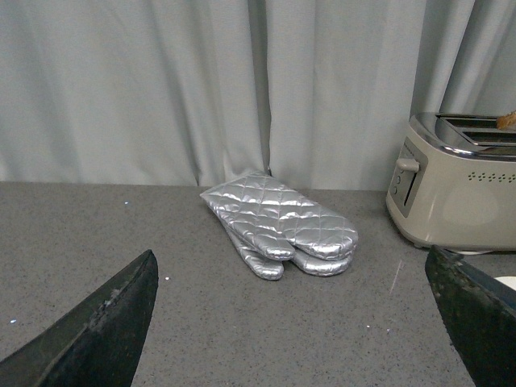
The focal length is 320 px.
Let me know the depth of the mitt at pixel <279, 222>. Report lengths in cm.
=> The mitt at pixel <279, 222> sits about 53.9 cm away.
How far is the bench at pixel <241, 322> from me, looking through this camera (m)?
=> 0.407 m.
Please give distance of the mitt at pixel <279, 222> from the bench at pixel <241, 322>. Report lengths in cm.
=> Roughly 18.5 cm in a straight line.
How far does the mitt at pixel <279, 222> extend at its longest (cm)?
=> 28.3 cm end to end.
